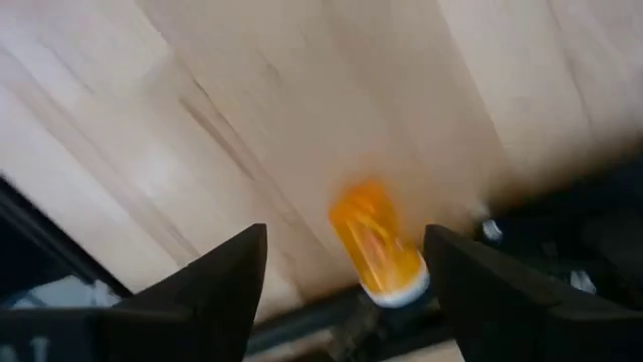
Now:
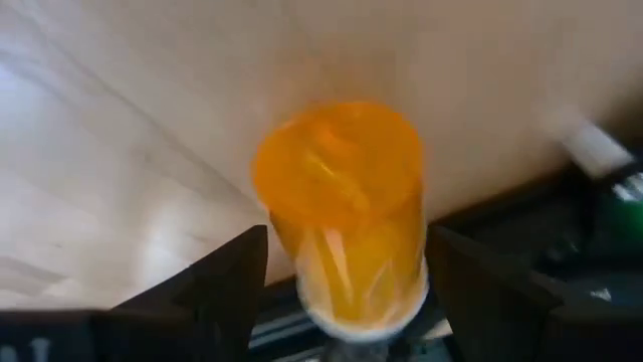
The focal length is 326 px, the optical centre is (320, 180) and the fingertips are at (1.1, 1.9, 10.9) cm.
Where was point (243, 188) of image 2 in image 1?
[316, 232]
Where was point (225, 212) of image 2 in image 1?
[303, 241]
